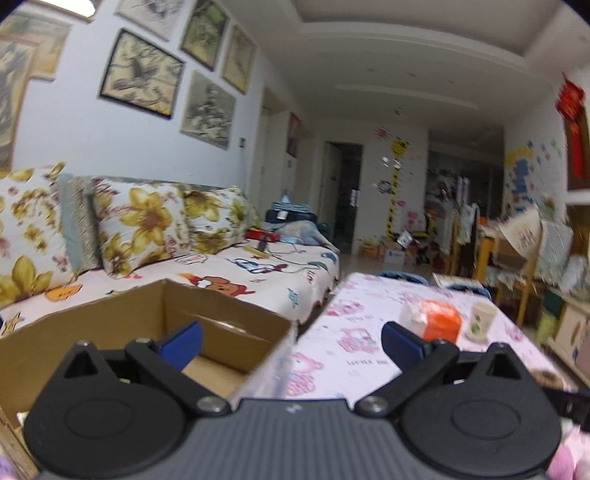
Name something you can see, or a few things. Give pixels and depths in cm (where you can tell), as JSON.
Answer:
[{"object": "sofa", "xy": [258, 266]}, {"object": "open cardboard box", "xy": [122, 318], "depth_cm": 28.1}]

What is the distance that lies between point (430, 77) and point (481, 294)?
229.1 centimetres

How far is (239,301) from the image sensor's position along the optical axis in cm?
32.2

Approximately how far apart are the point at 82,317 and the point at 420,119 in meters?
3.94

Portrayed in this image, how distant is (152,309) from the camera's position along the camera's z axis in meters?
0.33

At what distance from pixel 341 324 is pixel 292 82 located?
3.05 metres

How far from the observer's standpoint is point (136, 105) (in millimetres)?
1028

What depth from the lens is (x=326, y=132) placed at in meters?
3.79

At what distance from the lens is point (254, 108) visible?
211.8 centimetres

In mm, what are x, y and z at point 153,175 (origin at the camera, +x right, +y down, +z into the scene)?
(-737, -446, 1277)

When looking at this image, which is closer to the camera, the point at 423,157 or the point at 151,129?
the point at 151,129

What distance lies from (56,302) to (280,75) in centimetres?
286.1

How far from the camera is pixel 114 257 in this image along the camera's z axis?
80.0cm

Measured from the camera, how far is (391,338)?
4.64 inches

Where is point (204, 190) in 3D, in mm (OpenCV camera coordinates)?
(-477, -375, 1408)

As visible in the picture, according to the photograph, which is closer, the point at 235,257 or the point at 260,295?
the point at 260,295

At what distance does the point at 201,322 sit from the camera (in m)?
0.34

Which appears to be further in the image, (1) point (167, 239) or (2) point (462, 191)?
(2) point (462, 191)
